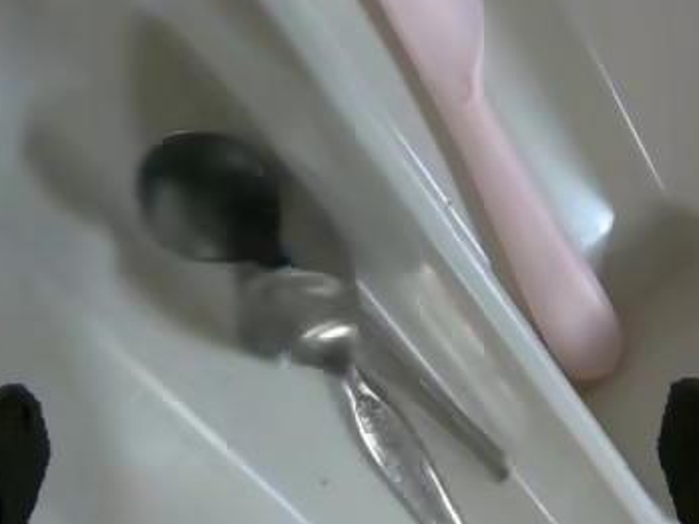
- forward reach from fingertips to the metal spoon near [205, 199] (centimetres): 5.6
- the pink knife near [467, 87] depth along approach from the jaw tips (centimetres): 8.2
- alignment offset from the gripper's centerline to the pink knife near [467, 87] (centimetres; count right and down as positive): [2.7, -2.4]
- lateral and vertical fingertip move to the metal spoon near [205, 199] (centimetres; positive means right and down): [-3.2, -0.7]
